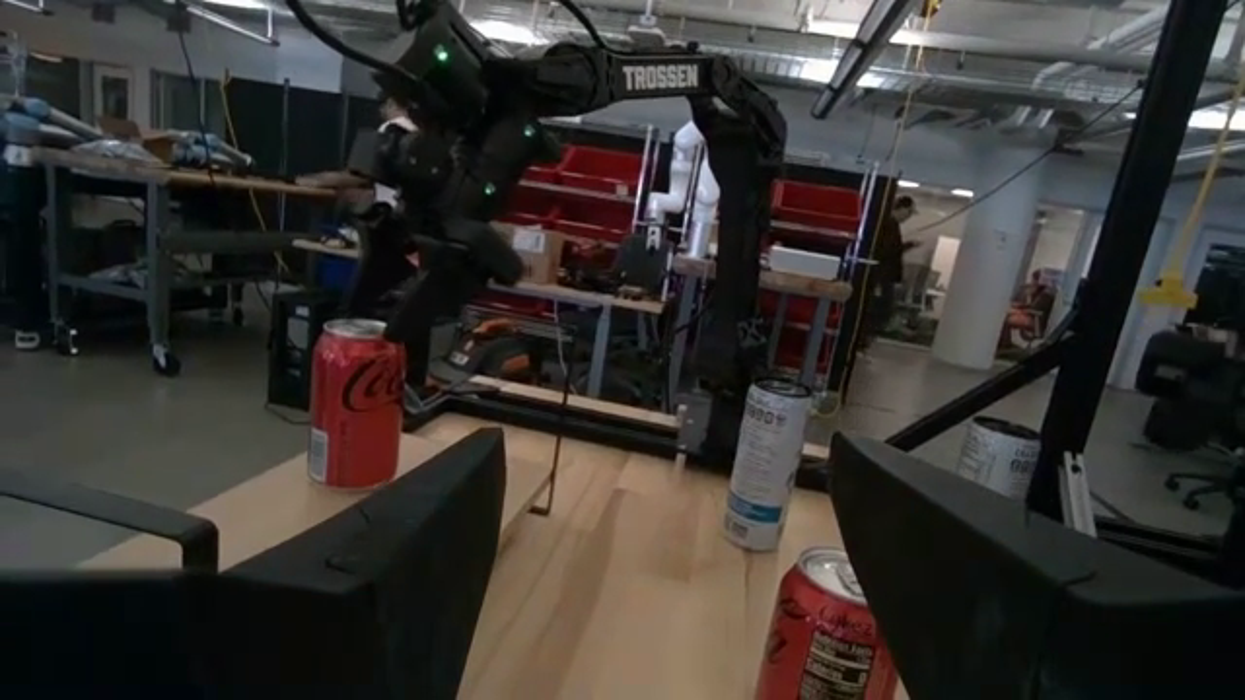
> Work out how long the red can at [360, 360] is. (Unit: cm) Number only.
13.0
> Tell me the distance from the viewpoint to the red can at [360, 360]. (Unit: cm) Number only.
46.4
